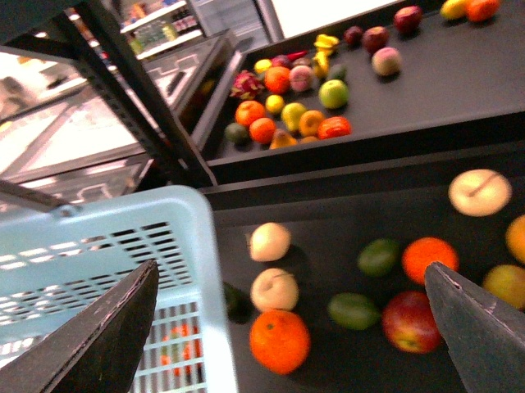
> Using the camera on my hand, how far up or down is the red apple from where I point?
Offset is 30.0cm down.
> Check whether the red apple lies right of the TCP.
yes
> What's the along-axis gap between the gripper tips and the red apple?
Around 23.4cm to go.
